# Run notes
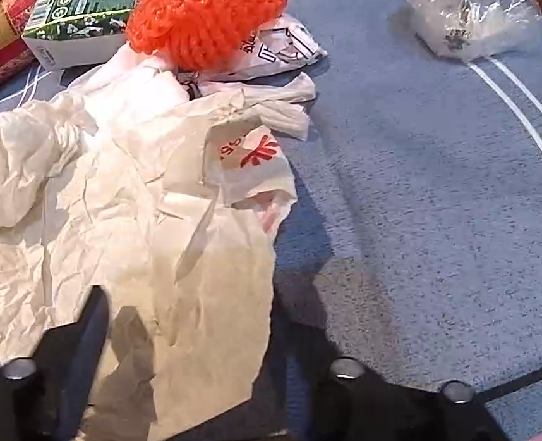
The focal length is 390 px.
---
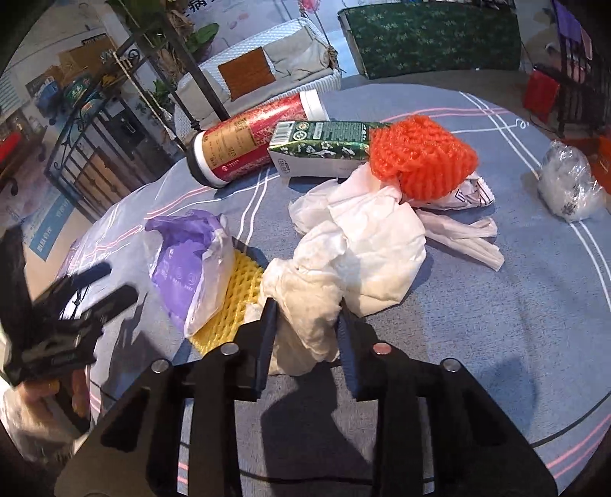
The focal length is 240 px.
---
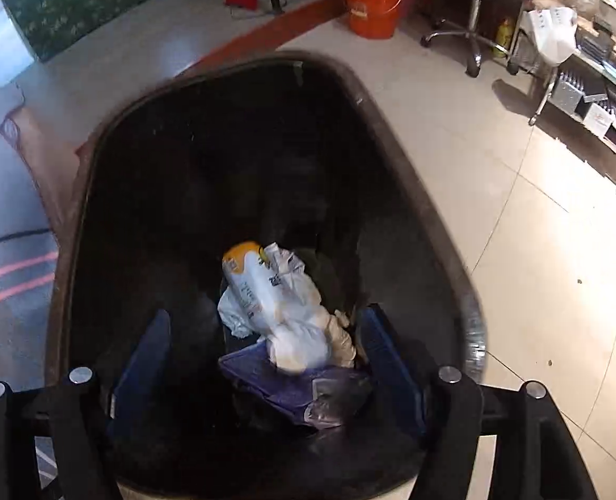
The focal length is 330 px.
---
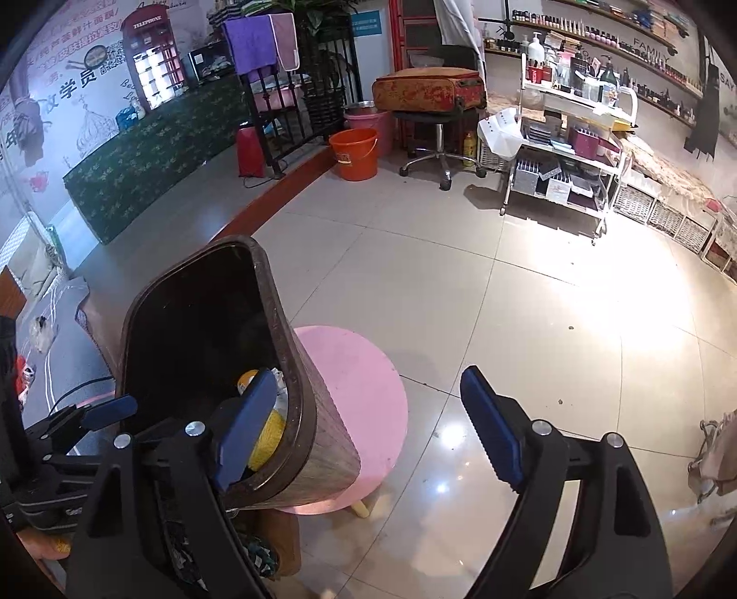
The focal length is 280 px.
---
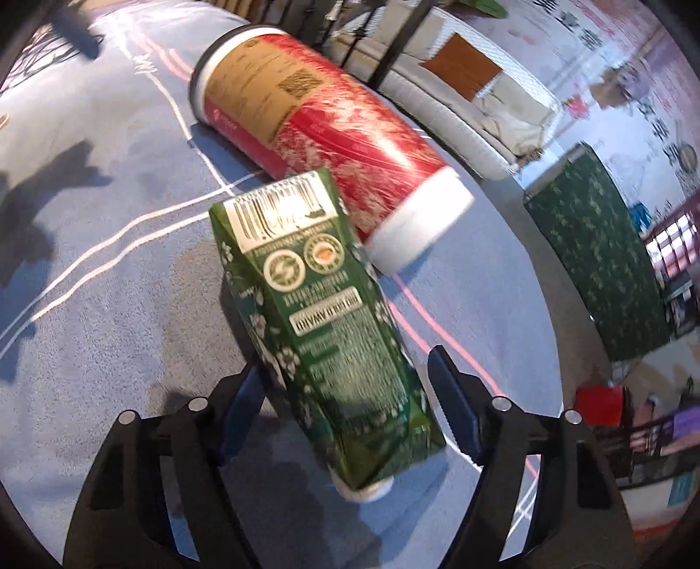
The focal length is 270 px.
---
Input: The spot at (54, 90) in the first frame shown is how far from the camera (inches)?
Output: about 10.0 inches
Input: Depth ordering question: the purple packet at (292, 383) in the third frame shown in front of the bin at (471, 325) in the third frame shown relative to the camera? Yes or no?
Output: no
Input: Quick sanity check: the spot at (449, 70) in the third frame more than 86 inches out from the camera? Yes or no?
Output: no
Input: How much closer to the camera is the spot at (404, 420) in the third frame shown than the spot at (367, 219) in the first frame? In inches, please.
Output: 2.5 inches
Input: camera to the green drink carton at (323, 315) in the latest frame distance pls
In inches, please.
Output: about 3.5 inches
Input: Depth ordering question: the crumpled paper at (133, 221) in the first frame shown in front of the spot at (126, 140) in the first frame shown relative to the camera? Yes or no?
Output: yes
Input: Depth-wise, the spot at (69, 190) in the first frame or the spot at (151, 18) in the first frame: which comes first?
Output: the spot at (69, 190) in the first frame
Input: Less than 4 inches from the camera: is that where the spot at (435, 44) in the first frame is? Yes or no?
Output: no
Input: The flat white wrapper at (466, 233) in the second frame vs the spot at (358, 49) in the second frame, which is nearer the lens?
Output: the flat white wrapper at (466, 233) in the second frame
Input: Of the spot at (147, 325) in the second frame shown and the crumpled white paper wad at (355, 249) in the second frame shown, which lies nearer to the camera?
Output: the crumpled white paper wad at (355, 249) in the second frame shown
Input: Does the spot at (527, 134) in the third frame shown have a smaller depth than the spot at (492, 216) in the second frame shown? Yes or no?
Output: no
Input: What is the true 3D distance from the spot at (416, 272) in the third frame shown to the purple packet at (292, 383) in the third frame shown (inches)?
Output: about 8.6 inches
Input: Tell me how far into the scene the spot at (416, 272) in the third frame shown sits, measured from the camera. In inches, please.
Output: about 6.5 inches
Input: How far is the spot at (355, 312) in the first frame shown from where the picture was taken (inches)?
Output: about 4.9 inches
